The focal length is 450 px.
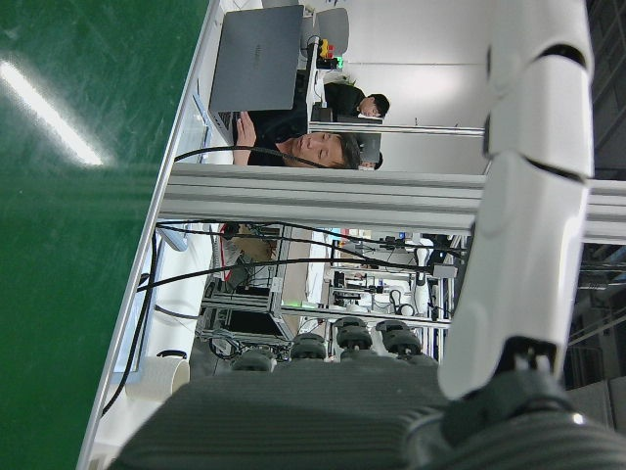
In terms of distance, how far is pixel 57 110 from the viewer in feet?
0.80

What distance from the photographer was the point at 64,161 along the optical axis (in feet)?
0.83

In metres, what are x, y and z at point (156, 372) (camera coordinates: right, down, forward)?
(-0.298, 0.254, 0.858)

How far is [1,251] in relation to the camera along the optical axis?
212 mm

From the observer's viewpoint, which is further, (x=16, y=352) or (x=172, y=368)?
(x=172, y=368)

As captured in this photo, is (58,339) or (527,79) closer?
(527,79)

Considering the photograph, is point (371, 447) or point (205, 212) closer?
point (371, 447)

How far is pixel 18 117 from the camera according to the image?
0.711 feet

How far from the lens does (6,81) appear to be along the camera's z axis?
208 mm

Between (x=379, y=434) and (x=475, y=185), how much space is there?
445 mm

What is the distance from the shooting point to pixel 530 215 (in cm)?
9.0

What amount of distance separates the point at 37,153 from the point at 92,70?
0.07 meters

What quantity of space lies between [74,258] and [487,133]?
9.63 inches

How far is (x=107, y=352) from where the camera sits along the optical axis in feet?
1.00

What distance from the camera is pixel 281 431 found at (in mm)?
90

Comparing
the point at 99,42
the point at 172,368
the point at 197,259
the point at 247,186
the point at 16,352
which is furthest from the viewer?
the point at 197,259

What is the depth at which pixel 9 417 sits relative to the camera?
22.5 centimetres

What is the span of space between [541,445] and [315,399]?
45mm

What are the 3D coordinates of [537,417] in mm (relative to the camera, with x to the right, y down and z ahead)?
(39, 31, 79)

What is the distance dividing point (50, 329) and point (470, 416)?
9.46 inches

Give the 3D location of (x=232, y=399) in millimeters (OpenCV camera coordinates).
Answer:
(-18, 36, 100)

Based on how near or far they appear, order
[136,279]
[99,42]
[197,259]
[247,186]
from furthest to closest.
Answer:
1. [197,259]
2. [247,186]
3. [136,279]
4. [99,42]

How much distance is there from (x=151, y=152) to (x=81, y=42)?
10.3cm
